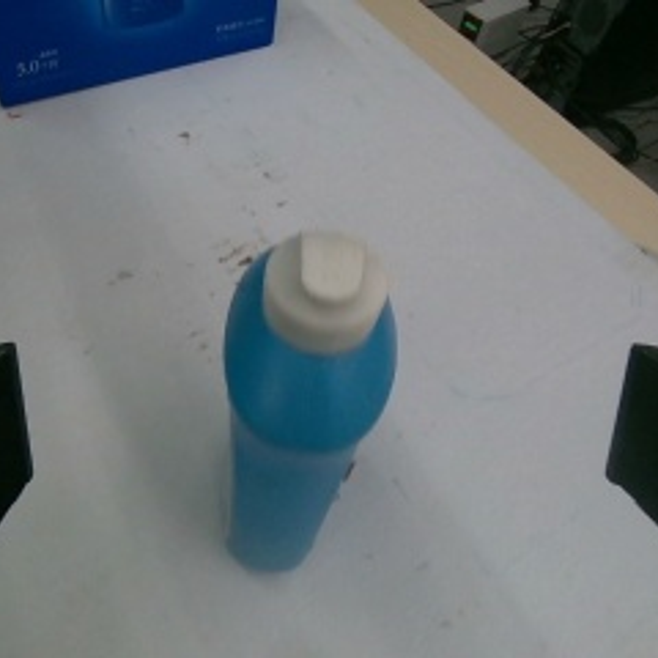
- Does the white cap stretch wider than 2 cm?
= Yep
